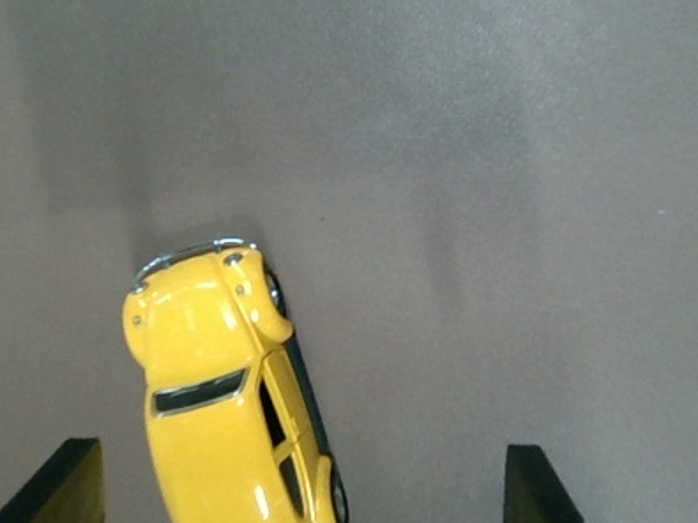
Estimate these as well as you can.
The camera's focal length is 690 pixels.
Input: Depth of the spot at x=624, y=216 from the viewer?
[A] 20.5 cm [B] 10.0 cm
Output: [A] 20.5 cm
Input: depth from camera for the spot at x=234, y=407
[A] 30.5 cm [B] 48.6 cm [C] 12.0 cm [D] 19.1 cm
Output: [D] 19.1 cm
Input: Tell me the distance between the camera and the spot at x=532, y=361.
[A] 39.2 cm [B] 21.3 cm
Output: [B] 21.3 cm
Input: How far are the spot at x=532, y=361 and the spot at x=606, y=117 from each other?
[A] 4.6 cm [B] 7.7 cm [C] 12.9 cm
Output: [B] 7.7 cm
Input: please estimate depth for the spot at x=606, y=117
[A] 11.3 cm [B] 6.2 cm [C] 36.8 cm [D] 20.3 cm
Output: [D] 20.3 cm
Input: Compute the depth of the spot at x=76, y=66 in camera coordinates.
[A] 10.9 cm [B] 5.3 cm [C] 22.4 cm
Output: [C] 22.4 cm
